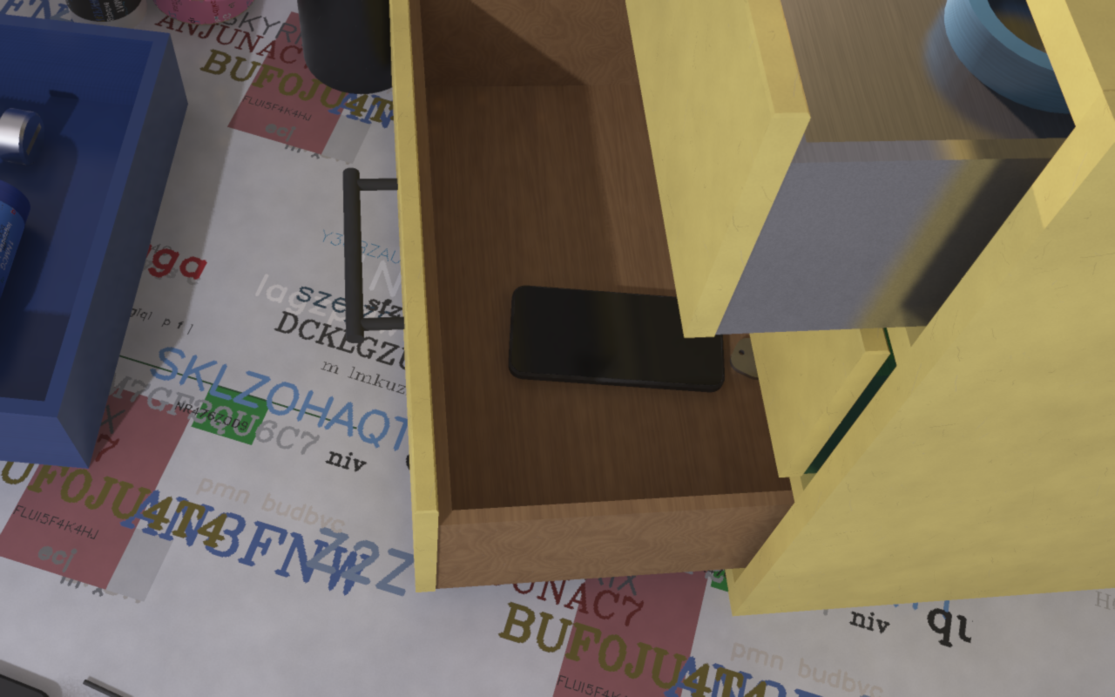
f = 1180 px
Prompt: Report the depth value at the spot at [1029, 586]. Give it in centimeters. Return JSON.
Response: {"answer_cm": 75.5}

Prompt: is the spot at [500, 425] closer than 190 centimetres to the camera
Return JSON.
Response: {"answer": true}

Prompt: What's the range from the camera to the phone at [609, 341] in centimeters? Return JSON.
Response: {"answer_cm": 80.0}

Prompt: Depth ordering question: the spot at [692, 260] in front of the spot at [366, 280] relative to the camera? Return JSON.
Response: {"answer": true}

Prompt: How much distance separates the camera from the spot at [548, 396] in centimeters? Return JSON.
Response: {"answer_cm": 78.4}

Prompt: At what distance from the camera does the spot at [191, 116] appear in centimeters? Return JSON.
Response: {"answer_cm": 88.9}

